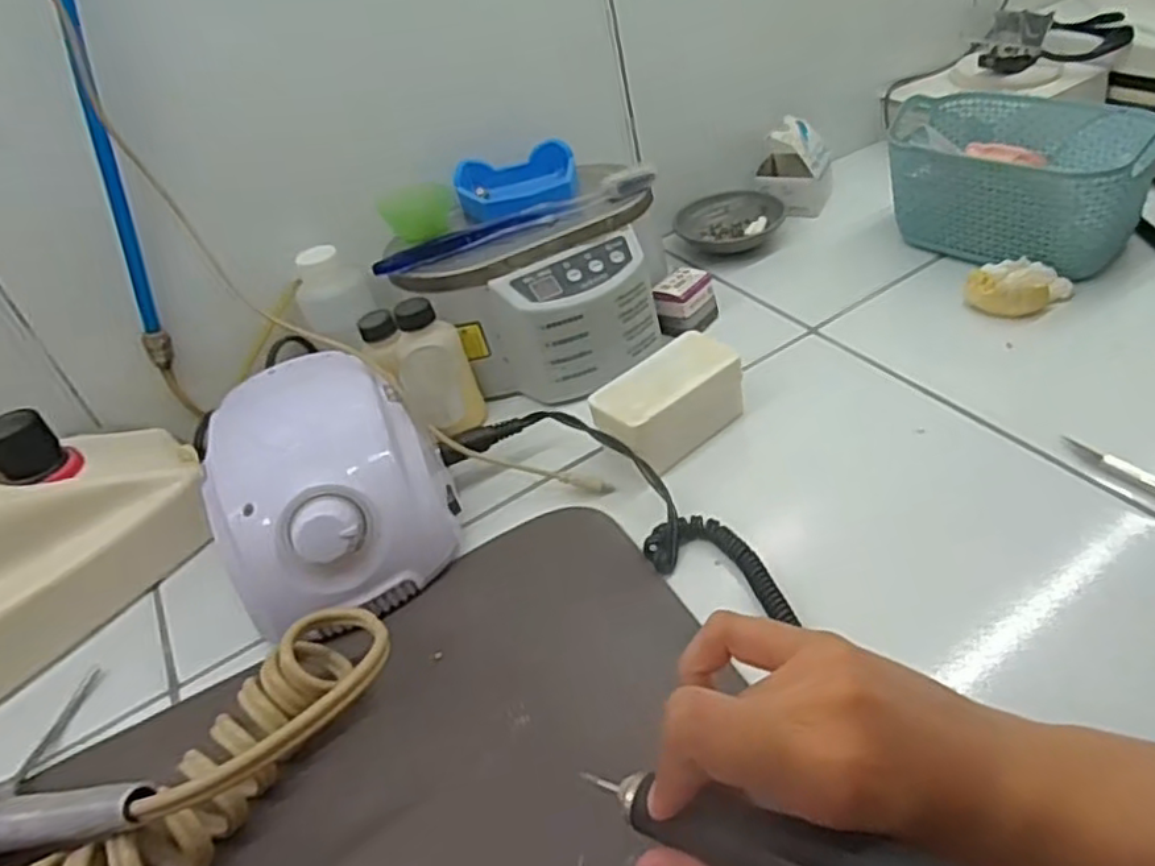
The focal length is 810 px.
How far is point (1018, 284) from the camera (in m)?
0.516
